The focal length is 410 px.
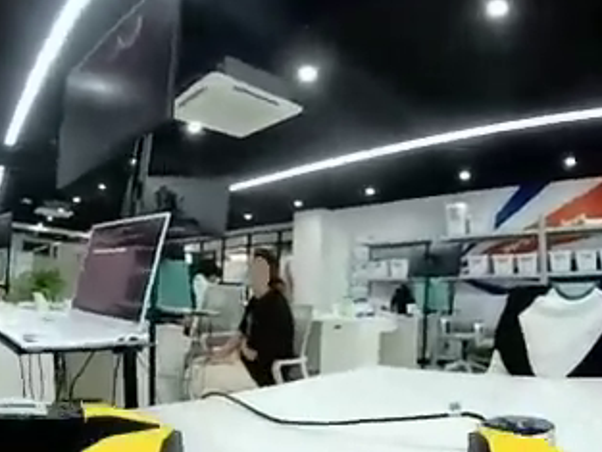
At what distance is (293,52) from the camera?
3.220 meters

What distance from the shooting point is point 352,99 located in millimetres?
3915

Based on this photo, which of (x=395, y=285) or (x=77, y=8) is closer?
(x=77, y=8)

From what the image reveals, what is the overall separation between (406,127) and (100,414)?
4.580 metres

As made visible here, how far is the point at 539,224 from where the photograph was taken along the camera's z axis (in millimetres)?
4458

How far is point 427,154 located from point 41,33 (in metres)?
4.654

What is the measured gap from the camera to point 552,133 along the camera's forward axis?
4.088 m

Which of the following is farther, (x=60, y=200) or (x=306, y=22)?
(x=60, y=200)

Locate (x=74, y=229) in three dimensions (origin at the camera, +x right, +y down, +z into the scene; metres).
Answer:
(-3.535, 0.008, 5.615)

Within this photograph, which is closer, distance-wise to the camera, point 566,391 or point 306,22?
point 566,391

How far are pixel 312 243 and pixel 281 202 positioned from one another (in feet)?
2.658

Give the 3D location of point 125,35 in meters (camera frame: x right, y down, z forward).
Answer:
(-0.398, -0.434, 0.786)

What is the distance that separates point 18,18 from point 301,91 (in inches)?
107.25

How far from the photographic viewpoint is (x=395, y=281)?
18.334 ft

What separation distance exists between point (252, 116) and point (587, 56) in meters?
3.055

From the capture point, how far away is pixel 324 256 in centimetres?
584.8

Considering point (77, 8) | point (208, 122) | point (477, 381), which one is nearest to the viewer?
point (477, 381)

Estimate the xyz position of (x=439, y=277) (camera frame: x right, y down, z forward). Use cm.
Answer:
(134.6, 49.8, 376.8)

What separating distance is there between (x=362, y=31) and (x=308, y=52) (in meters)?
0.520

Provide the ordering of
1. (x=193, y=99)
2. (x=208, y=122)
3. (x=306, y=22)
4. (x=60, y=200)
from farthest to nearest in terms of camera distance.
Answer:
(x=60, y=200)
(x=208, y=122)
(x=193, y=99)
(x=306, y=22)

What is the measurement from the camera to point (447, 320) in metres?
4.570

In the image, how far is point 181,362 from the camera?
2.212 metres

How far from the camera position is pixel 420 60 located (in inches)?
125.63
